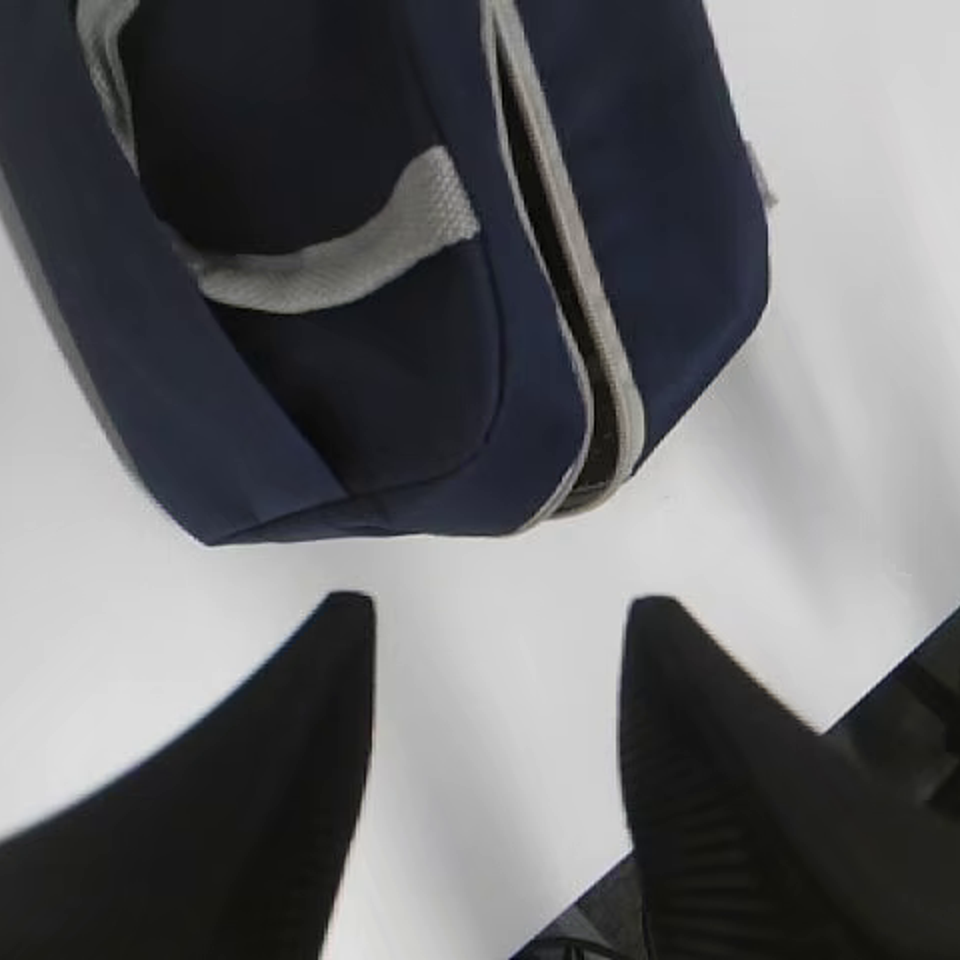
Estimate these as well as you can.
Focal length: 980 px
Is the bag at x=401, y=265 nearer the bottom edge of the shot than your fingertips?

no

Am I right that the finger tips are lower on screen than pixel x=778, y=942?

no

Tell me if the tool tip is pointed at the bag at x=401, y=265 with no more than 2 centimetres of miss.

no

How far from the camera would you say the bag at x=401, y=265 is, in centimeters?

roughly 20.0 centimetres

